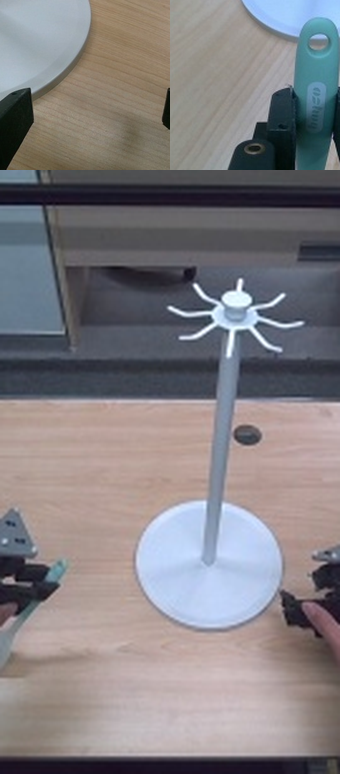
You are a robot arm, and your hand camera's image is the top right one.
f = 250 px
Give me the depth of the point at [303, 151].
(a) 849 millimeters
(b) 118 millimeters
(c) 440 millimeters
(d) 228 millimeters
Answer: b
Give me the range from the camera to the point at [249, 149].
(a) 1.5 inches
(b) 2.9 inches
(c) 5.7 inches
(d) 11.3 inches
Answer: b
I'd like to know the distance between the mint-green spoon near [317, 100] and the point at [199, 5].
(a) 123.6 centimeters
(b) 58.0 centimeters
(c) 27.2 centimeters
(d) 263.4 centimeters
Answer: c
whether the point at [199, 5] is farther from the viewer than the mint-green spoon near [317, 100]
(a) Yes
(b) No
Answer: a
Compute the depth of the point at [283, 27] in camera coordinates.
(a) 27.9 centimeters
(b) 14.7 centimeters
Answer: a
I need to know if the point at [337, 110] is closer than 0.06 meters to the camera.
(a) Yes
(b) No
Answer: b
